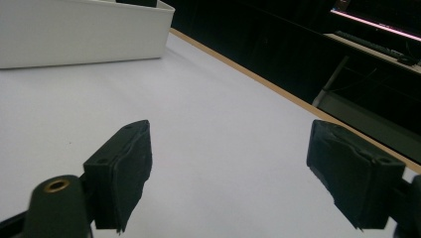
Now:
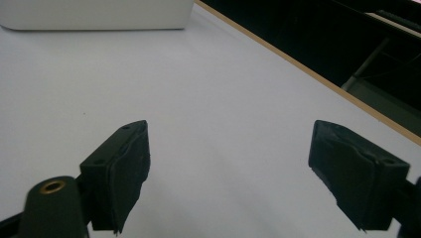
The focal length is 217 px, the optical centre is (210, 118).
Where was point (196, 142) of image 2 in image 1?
[175, 161]
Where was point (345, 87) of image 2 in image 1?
[316, 101]
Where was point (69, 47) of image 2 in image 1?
[52, 81]
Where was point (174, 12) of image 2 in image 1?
[150, 44]
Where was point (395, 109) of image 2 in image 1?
[363, 118]
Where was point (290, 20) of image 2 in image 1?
[261, 42]
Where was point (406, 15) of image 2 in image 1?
[360, 35]
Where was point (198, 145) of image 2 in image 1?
[177, 164]
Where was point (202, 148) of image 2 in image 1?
[180, 166]
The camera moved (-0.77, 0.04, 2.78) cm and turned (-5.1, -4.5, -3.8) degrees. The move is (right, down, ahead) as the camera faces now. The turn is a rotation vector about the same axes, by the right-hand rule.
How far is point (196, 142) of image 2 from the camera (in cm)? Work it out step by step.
Same point in image 1: (175, 161)
Lens distortion: small
Without the rotation = (175, 161) rotated by (5.1, 4.5, 3.8) degrees = (191, 139)
Disparity in x = 191 - 196 = -5 px, too small to triangulate
Depth by eye ≈ 20.7 cm
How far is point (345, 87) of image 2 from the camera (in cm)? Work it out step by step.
Same point in image 1: (316, 101)
Lens distortion: small
Without the rotation = (316, 101) rotated by (5.1, 4.5, 3.8) degrees = (341, 88)
Disparity in x = 341 - 345 = -4 px, too small to triangulate
Depth by eye ≈ 152.8 cm
